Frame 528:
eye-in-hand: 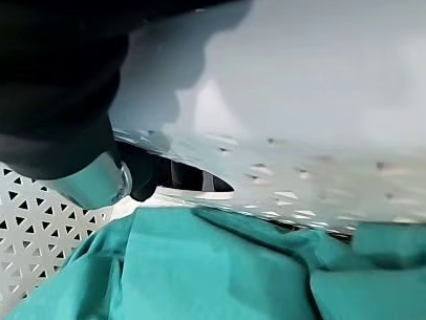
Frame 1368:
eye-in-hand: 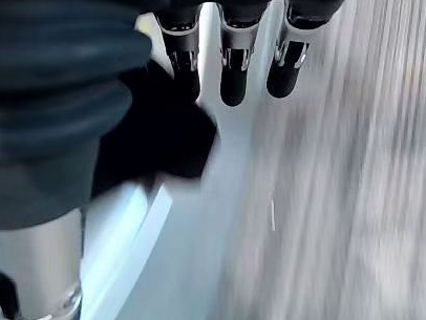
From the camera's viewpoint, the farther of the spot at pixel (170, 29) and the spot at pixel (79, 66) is the spot at pixel (170, 29).
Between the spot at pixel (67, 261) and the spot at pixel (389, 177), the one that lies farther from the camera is the spot at pixel (389, 177).
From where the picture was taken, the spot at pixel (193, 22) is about 14.4 cm away.
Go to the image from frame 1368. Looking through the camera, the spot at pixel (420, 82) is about 36.7 cm away.
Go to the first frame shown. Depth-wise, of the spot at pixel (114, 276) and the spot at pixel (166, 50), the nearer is the spot at pixel (166, 50).
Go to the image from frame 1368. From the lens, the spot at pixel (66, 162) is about 5.9 cm away.
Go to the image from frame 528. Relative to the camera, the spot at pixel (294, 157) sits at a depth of 7.1 cm.
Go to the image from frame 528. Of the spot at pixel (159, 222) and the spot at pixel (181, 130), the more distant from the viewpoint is the spot at pixel (159, 222).
